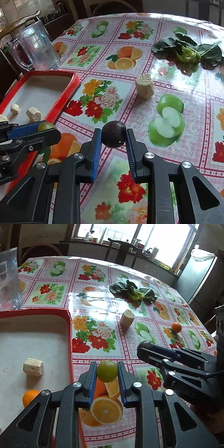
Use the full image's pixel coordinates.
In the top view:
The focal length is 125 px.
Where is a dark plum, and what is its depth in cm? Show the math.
Location: (114, 133)
Endpoints: (114, 120), (114, 148)
Span in the image = 148 - 120 = 28 px
Actual span ~ 2.7 cm
Distance = focal length * actual span / span in the image = 125 * 2.7 / 28 = 12.1 cm
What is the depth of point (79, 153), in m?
0.081
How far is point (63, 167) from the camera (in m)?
0.066
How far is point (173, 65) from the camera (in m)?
0.227
